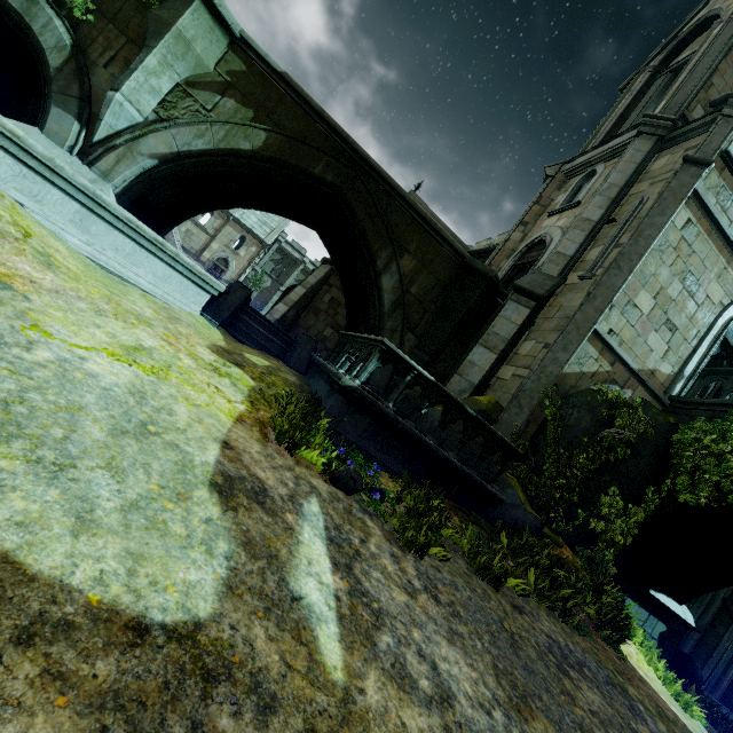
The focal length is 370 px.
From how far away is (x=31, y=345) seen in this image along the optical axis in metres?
2.73

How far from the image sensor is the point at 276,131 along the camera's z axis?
8.89 metres

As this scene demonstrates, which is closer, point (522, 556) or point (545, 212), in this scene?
point (522, 556)

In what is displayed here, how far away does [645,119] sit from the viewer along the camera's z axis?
11609 mm

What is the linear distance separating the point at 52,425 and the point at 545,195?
58.1 feet

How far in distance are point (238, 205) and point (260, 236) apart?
28946mm

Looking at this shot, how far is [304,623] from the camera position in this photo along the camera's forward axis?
7.32 ft

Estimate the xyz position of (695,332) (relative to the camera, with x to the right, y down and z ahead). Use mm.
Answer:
(9118, -936, 10148)

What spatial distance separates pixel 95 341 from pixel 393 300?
7.62m

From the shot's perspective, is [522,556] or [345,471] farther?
[522,556]

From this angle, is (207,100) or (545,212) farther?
(545,212)

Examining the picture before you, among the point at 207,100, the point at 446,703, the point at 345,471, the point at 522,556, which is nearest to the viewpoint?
the point at 446,703

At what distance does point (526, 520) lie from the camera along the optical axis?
7293mm

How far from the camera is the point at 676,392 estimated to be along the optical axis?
33.2 feet

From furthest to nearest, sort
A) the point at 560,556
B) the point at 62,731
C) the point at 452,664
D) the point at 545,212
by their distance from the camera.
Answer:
the point at 545,212 → the point at 560,556 → the point at 452,664 → the point at 62,731

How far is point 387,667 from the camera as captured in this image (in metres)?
2.40

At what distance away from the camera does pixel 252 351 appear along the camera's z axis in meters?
8.62

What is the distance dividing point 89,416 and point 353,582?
233cm

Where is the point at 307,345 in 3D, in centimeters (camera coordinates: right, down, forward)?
(-166, -60, 1033)

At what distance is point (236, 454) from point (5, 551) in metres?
2.09

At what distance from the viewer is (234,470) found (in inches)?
126

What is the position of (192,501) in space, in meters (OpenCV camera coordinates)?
(-1.18, 0.91, 2.48)

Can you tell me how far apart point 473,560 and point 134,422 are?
4.37 m
